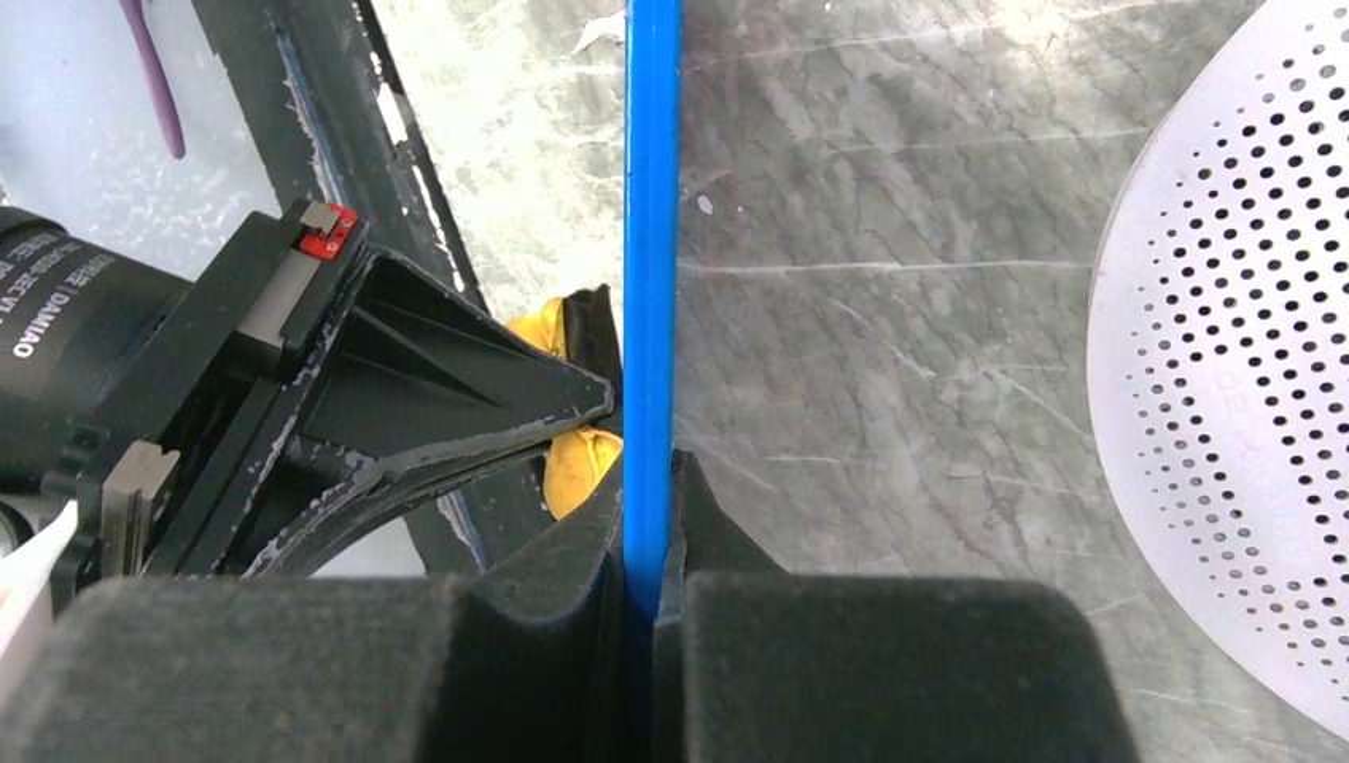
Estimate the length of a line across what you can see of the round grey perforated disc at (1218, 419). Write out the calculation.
Physical size ~ 13.2 cm
Opposite edges: (1218, 53), (1218, 644)
Size in pixels = 644 - 53 = 591 px
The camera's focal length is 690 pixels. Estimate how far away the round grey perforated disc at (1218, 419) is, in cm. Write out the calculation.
Depth = focal length * physical size / size in pixels = 690 * 13.2 / 591 = 15.4 cm
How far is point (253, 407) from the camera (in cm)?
13.9
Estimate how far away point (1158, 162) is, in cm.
14.7
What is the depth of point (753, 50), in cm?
25.3
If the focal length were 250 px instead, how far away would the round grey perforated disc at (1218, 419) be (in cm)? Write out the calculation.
Depth = focal length * physical size / size in pixels = 250 * 13.2 / 591 = 5.6 cm
